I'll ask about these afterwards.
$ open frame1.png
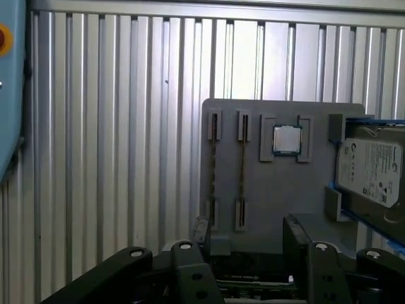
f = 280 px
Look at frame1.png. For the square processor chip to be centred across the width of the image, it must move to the left.
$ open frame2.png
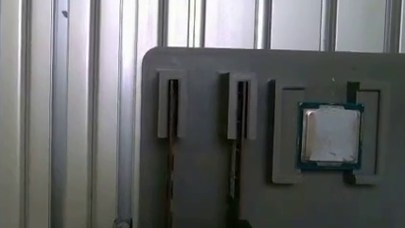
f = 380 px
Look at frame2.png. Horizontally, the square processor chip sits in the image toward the right.
